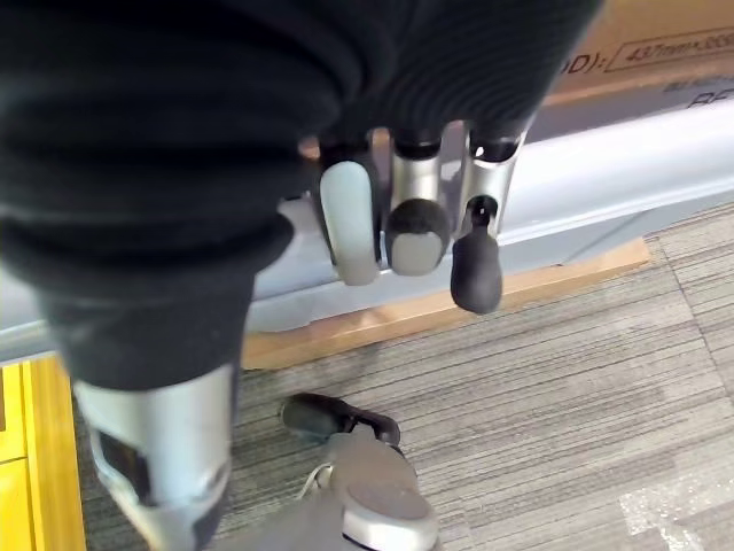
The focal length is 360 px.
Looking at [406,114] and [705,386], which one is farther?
[705,386]

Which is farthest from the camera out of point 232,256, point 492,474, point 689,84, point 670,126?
point 492,474

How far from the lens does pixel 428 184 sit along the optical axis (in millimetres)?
100

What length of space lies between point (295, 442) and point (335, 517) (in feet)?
1.312

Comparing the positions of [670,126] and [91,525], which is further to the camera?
[91,525]

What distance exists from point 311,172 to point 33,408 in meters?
0.557

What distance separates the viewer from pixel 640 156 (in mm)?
127

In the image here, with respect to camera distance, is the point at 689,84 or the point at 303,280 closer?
the point at 303,280

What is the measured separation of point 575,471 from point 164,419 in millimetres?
736

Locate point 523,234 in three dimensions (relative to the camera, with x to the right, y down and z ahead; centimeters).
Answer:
(7.2, -2.4, 15.1)

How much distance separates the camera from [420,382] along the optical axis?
646 millimetres

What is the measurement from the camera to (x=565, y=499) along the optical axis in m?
0.598

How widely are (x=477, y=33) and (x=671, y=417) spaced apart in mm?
826

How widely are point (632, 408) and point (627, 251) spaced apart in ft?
1.054

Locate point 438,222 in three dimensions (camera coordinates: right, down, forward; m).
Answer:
(0.026, -0.020, 0.104)

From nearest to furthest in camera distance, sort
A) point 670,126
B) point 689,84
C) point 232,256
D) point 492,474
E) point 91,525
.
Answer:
point 232,256, point 670,126, point 689,84, point 91,525, point 492,474

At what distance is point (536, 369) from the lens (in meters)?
0.651

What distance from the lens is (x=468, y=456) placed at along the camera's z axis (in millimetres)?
615

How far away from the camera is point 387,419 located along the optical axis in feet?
1.974

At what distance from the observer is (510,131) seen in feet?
0.292

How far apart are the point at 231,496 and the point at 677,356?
819 mm

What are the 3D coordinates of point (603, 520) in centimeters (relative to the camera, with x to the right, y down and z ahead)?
(41.4, 37.0, 59.0)

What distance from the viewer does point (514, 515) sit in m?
0.592
